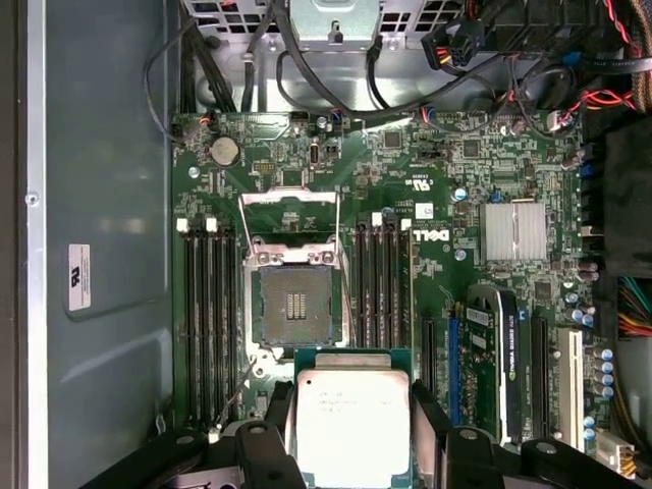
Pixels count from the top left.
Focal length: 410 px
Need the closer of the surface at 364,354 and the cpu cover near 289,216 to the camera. the surface at 364,354
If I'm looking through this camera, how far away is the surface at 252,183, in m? 0.296 metres
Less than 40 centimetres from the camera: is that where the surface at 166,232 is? yep
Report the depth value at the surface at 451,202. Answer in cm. 29.7 centimetres
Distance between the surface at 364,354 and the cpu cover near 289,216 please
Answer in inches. 6.2 inches
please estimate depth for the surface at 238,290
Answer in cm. 29.4 centimetres
